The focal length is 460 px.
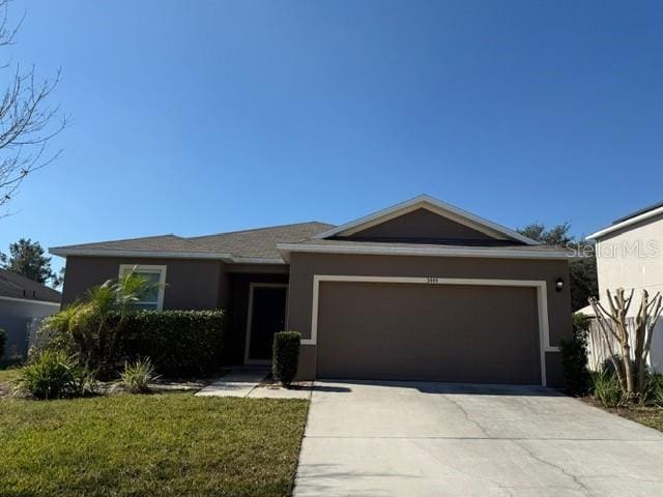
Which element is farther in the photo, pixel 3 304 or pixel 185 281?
pixel 3 304

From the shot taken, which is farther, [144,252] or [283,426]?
[144,252]

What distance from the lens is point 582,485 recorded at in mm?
4559

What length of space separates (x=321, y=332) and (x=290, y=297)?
1121 millimetres

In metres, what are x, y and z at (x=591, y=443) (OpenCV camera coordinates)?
(3.42, 2.58, 6.05)

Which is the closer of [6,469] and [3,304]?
[6,469]

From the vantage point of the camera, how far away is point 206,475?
14.5 ft

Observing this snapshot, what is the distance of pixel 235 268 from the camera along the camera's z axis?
13.6 m

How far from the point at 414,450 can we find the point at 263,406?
300 cm

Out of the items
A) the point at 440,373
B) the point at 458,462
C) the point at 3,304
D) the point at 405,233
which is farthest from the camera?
the point at 3,304

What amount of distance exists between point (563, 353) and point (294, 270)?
620cm

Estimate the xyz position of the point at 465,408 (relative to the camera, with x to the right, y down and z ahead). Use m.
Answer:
(2.35, 2.81, 8.05)

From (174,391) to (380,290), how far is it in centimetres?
508

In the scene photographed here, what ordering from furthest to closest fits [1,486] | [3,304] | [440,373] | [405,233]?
1. [3,304]
2. [405,233]
3. [440,373]
4. [1,486]

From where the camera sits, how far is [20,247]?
48219mm

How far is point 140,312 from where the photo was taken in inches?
448

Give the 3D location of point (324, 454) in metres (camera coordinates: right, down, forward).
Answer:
(-0.08, 2.40, 5.37)

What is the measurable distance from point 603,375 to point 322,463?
7.33m

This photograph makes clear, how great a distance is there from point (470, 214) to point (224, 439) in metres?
9.29

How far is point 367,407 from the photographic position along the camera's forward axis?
796cm

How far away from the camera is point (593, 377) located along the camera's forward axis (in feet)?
31.0

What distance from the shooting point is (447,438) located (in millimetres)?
6172

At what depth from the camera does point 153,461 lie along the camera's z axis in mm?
4758
